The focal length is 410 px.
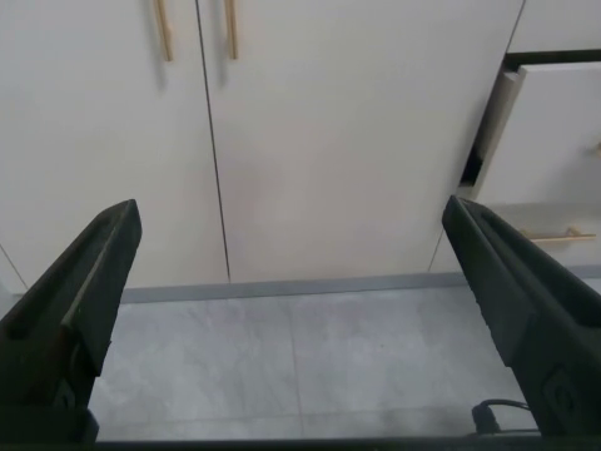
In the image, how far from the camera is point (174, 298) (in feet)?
3.002

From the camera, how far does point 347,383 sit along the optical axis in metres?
0.811

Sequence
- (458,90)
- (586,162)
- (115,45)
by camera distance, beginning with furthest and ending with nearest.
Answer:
(586,162)
(458,90)
(115,45)

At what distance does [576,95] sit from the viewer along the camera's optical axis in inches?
25.39

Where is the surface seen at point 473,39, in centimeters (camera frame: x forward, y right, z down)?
(56.1, 23.3, -25.1)

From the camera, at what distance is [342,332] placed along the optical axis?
891 millimetres

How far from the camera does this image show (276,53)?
532 mm

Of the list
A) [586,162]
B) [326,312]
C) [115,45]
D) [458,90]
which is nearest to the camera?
[115,45]

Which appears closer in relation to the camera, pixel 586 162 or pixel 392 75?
pixel 392 75

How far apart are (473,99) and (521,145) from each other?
0.140m

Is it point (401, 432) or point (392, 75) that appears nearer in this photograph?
point (392, 75)

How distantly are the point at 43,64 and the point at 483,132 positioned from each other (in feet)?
2.153

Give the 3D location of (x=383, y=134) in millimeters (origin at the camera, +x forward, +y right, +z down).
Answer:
(641, 129, -141)

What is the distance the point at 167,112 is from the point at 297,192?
0.249 meters

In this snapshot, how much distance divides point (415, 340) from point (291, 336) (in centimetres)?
26.6

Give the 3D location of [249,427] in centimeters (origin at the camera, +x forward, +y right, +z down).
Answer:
(73.9, -9.3, 37.8)

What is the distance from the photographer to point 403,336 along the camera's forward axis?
2.921ft

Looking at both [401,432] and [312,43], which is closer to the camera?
[312,43]

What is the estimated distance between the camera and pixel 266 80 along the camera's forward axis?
55.6cm

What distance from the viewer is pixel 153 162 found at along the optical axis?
61.4cm

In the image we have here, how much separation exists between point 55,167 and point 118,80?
0.601ft

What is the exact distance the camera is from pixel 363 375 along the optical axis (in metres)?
0.825

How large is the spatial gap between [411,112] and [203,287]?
0.564m
